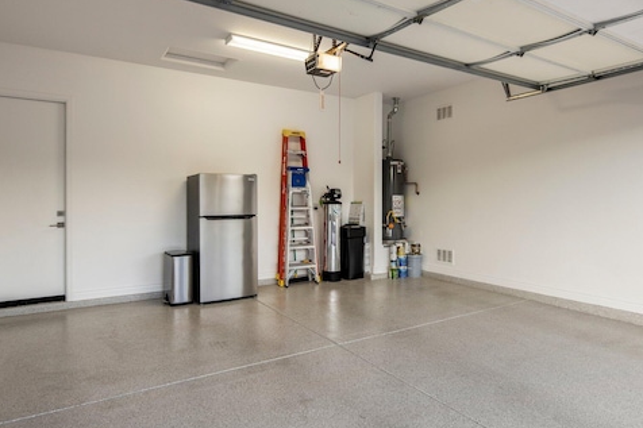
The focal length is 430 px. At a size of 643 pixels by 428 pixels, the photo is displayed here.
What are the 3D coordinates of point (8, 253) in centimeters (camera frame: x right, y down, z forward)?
(-354, 46, 528)

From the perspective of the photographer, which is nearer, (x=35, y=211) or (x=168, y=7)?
(x=168, y=7)

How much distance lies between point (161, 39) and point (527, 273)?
523cm

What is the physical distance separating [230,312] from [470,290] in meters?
3.36

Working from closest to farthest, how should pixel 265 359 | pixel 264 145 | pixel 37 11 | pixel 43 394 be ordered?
1. pixel 43 394
2. pixel 265 359
3. pixel 37 11
4. pixel 264 145

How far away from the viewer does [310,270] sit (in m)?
7.01

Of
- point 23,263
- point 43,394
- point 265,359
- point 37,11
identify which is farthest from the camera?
point 23,263

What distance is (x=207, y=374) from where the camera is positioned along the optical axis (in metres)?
3.31

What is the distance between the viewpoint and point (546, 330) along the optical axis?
4.19 metres

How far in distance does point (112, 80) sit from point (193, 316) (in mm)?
3130

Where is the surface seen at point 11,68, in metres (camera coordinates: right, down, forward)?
(-3.42, -1.61, 5.27)

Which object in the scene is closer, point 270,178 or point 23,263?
point 23,263

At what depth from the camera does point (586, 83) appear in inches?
185

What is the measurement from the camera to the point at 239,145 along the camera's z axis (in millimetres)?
6595

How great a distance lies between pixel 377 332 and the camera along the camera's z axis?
166 inches

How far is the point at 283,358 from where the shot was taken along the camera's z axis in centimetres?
361

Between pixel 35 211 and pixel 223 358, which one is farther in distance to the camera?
pixel 35 211

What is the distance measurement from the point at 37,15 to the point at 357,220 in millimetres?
4728

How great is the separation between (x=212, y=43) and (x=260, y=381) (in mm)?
3710

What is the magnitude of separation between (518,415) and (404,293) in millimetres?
3454

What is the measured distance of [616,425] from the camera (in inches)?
92.0

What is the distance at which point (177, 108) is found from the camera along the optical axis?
6155 mm

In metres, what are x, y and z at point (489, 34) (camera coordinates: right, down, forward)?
(1.37, -1.46, 3.49)
